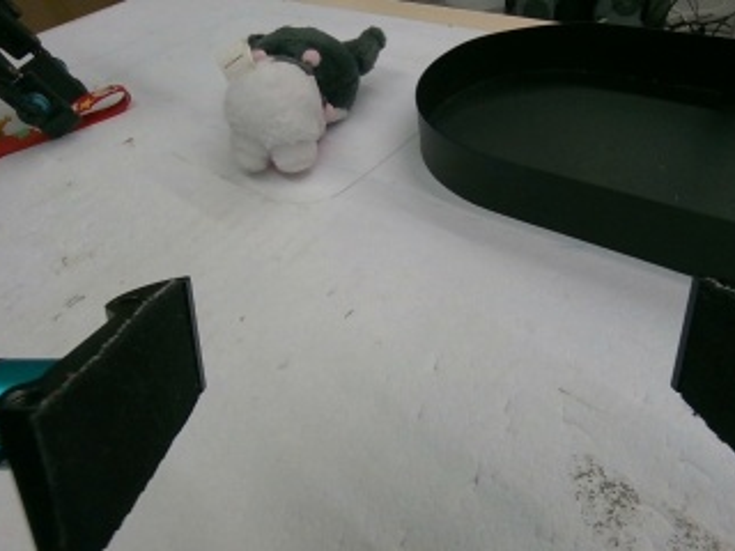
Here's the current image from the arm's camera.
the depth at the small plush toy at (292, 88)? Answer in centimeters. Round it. 25 centimeters
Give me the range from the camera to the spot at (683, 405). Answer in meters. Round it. 0.15 meters
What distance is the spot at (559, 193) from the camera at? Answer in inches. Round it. 8 inches
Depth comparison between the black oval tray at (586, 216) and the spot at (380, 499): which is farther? The black oval tray at (586, 216)
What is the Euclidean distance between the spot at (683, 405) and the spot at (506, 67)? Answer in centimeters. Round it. 23 centimeters
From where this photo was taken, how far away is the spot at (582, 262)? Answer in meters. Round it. 0.20 meters
